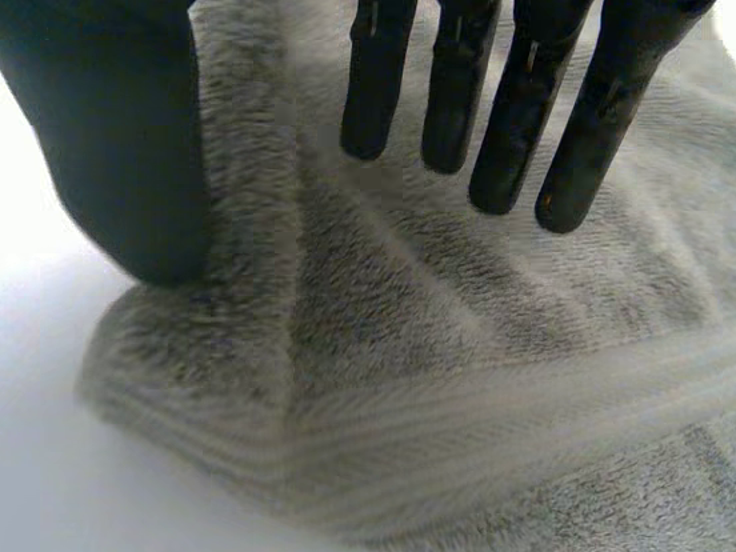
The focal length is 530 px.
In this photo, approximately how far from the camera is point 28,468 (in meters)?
0.137

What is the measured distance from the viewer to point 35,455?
138 millimetres

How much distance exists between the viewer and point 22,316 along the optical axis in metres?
0.143

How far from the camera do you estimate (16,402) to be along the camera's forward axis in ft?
0.457
